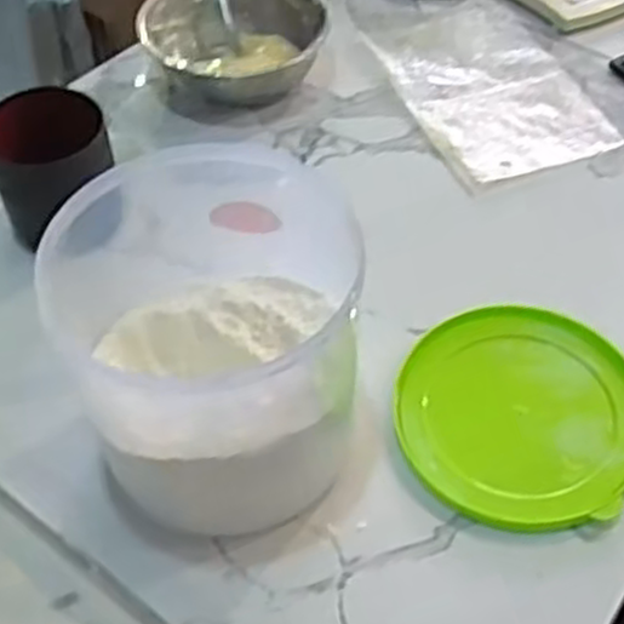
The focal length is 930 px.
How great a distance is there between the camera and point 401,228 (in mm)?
706

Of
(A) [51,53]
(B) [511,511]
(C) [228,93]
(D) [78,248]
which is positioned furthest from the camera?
(A) [51,53]

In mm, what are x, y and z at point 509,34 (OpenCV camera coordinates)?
(183, -258, 840)

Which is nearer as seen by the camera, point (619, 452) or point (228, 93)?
point (619, 452)

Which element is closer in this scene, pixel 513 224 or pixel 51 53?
pixel 513 224

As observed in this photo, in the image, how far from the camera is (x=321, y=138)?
767mm

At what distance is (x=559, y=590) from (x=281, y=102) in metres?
0.464

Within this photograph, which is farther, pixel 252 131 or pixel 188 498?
pixel 252 131

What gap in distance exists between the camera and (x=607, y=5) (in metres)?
0.851

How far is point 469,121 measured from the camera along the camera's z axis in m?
0.773

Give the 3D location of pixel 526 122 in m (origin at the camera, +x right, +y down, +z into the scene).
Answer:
(0.182, -0.161, 0.771)

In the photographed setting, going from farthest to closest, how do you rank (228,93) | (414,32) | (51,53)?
(51,53), (414,32), (228,93)

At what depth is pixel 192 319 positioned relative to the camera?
1.859ft

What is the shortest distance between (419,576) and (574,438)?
131 millimetres

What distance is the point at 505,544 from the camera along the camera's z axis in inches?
21.23

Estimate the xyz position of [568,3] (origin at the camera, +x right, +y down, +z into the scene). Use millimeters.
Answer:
(248, -299, 865)

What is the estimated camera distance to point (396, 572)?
1.746ft

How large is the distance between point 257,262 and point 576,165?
27.0cm

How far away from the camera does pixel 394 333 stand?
643 millimetres

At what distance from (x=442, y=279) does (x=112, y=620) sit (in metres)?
0.333

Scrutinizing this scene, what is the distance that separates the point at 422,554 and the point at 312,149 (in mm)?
356

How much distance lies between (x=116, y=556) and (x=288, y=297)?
0.174 meters

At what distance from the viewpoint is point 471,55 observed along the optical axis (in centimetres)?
82.4
